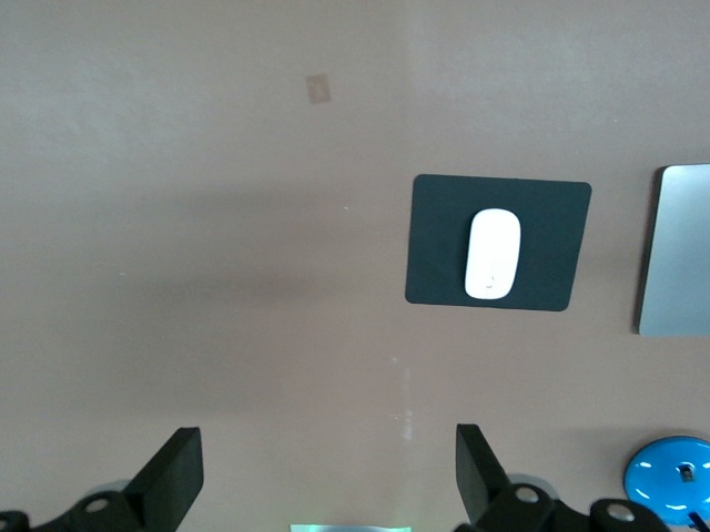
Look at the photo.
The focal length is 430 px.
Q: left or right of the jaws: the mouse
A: right
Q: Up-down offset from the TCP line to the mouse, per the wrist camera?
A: 2.6 inches up
